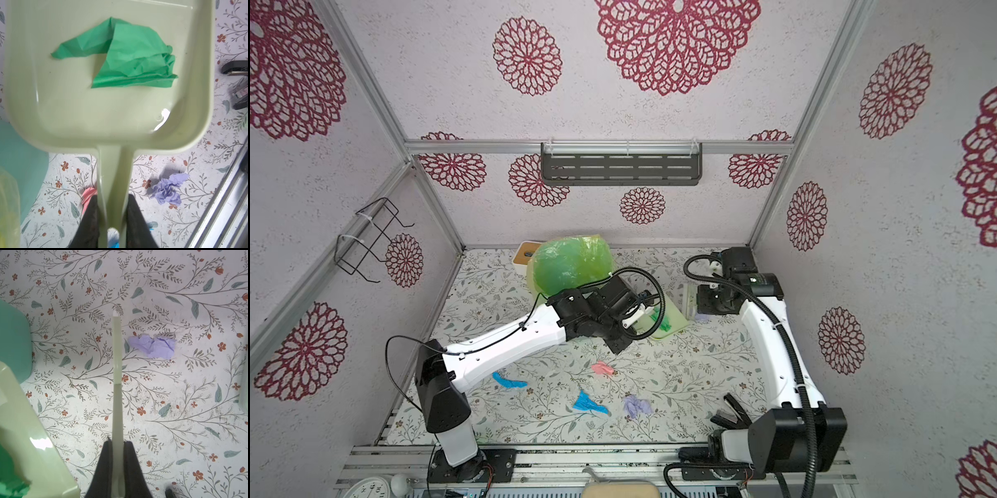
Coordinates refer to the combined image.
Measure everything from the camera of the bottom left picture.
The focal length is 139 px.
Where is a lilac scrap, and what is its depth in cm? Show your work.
Position in the image: (154, 346)
Edge pixels: (128, 343), (174, 350)
Span in the image = sqrt((174 - 128)**2 + (350 - 343)**2) = 47 px
Actual span ~ 9.6 cm
Depth = focal length * actual span / span in the image = 139 * 9.6 / 47 = 28.4 cm
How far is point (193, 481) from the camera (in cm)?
28.1
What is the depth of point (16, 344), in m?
0.293
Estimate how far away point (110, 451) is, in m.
0.080
